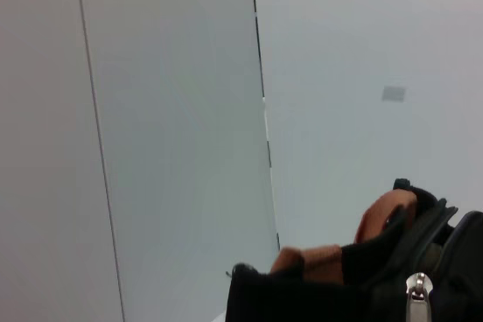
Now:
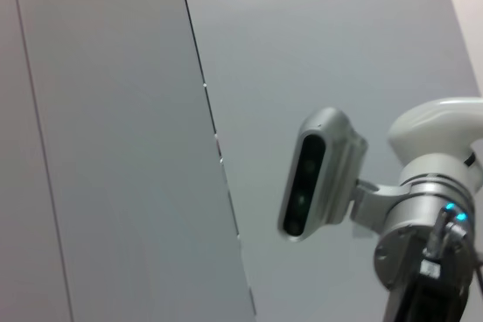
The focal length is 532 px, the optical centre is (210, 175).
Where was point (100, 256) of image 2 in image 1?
[129, 81]
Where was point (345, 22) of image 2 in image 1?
out of view
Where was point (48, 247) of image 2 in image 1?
[79, 61]
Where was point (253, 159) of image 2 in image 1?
[291, 5]
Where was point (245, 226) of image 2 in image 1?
[272, 77]
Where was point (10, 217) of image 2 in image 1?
[41, 21]
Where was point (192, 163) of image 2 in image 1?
[227, 0]
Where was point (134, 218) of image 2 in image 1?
[164, 48]
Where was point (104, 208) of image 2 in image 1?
[135, 31]
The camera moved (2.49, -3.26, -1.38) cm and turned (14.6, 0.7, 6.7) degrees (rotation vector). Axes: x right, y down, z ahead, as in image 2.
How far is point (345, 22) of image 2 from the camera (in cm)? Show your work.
Same point in image 1: out of view, so can't triangulate
Depth: about 83.8 cm
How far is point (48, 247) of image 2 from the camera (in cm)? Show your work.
Same point in image 1: (79, 61)
Lens distortion: small
Without the rotation = (79, 61) rotated by (-14.6, -0.7, -6.7) degrees = (70, 214)
Disparity in y = 214 - 247 = -33 px
Pixels from centre = 214 - 175 = 39 px
Depth = (focal length * move down - pixels from centre * move ahead) / disparity = (532 * (-3.26) - 39 * (-1.38)) / (-33) = (-1734.32 - (-53.82)) / (-33) = -1680.5 / (-33) = 50.9 cm
